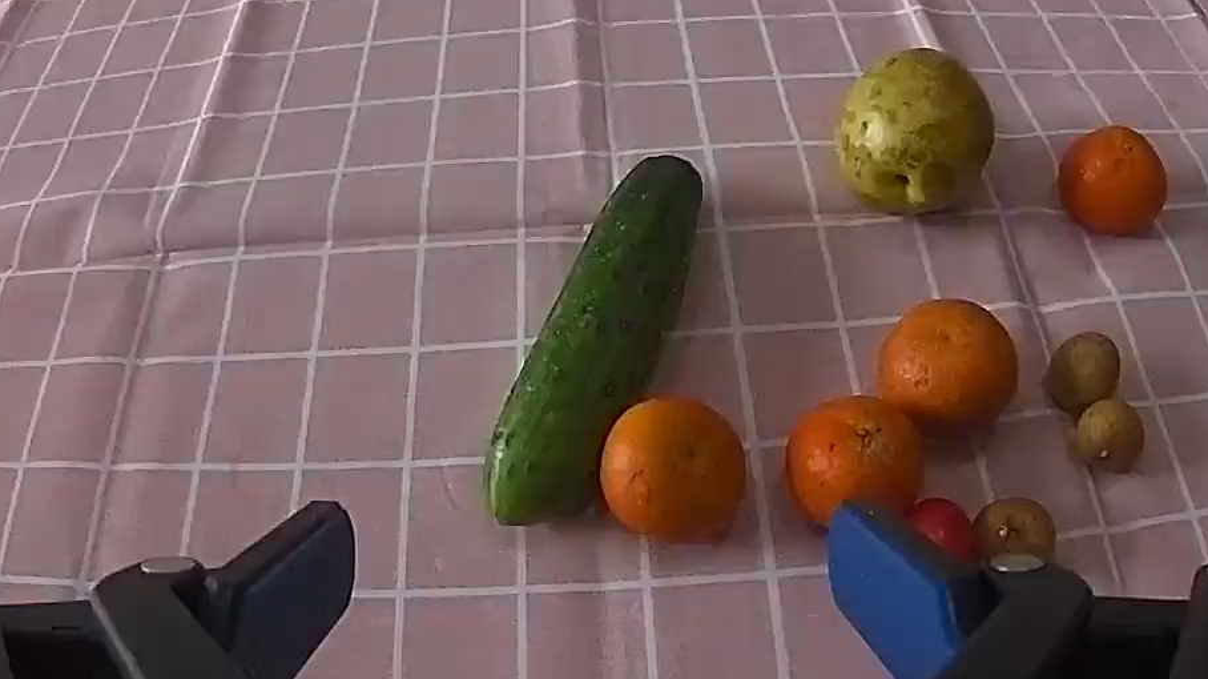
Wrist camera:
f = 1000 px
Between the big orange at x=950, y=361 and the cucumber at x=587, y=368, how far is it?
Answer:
Approximately 0.117 metres.
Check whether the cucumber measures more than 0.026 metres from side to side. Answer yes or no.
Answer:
Yes.
